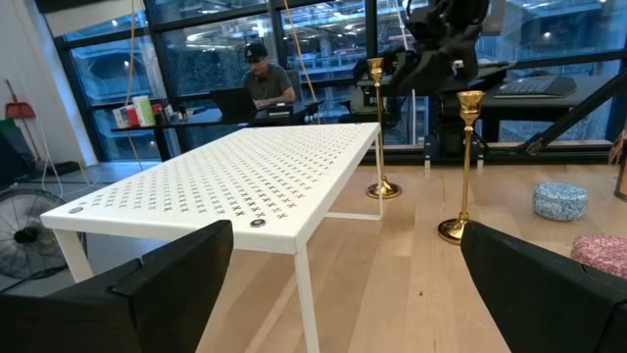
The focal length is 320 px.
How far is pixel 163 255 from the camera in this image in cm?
7.7

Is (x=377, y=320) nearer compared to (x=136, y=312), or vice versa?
(x=136, y=312)

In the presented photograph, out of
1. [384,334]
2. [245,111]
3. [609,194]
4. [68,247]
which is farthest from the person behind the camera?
[245,111]

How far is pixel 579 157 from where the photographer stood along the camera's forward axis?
63.5 centimetres

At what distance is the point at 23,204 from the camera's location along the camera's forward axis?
5.956ft

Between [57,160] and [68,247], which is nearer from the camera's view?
[68,247]

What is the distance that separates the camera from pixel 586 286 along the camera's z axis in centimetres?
6.3

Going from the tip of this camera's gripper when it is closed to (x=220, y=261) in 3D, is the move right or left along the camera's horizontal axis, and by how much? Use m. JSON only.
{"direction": "left", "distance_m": 0.039}

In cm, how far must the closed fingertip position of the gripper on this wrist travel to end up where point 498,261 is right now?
4.6

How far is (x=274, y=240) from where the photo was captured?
18.7 centimetres

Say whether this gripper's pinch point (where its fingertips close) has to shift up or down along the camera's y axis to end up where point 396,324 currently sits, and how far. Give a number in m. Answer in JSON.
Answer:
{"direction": "down", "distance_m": 0.122}

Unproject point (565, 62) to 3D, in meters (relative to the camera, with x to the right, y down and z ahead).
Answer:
(2.312, -1.089, 2.908)

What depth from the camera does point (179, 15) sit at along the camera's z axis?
326.2 cm

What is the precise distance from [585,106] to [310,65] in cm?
284.7

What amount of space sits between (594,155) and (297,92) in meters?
2.468

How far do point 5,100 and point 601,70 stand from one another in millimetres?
5941

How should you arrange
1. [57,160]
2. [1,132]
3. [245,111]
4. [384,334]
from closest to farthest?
[384,334]
[245,111]
[1,132]
[57,160]

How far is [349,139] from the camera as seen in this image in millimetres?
391

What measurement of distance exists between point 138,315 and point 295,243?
125 mm

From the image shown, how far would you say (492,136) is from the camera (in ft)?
3.804

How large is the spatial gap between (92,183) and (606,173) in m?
4.215

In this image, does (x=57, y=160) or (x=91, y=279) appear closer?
(x=91, y=279)

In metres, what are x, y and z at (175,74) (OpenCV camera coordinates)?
(-1.556, -1.168, 3.488)

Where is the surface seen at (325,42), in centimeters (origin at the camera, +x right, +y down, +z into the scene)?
(9.1, -134.2, 309.9)

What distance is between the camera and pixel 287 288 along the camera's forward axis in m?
0.377

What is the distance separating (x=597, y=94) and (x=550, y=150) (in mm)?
131

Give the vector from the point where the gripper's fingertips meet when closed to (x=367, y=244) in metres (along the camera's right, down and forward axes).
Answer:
(0.062, 0.073, 0.339)
